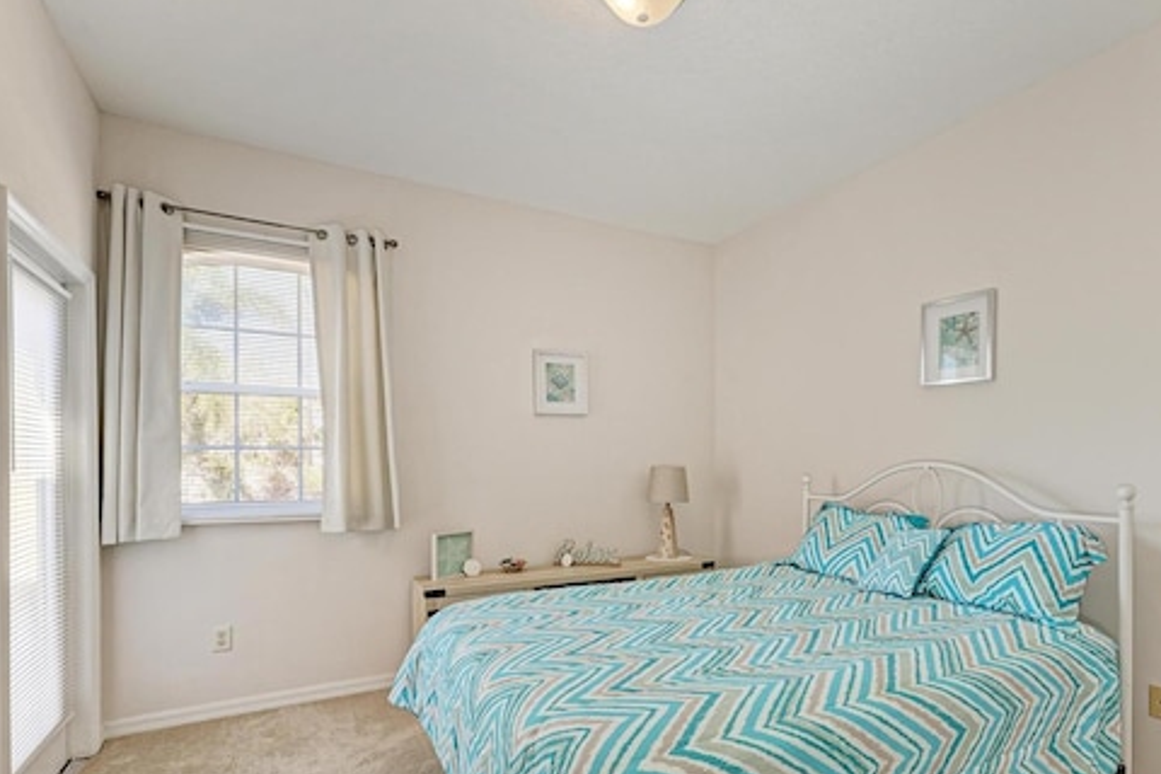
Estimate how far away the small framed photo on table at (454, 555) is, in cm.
341.0
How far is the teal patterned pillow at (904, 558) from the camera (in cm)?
249.0
